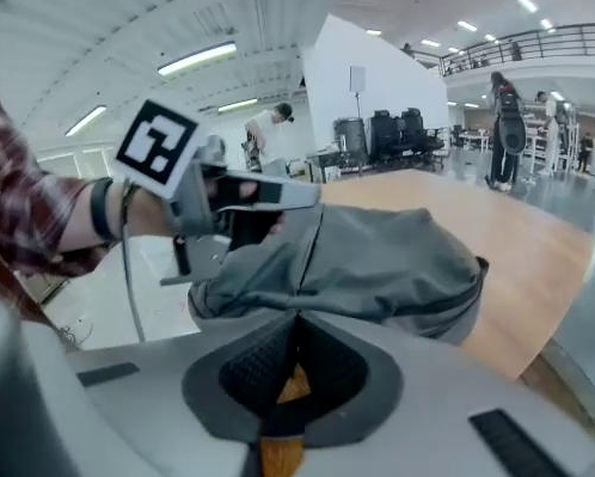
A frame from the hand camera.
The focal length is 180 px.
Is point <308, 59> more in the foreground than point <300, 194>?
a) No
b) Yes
a
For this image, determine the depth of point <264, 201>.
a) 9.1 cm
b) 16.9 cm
b
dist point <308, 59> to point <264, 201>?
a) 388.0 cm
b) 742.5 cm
a
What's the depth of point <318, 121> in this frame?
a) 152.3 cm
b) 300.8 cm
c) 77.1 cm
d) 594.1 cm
b
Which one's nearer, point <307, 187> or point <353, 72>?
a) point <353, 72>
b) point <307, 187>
b
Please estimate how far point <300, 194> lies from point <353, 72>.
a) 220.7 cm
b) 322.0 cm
b
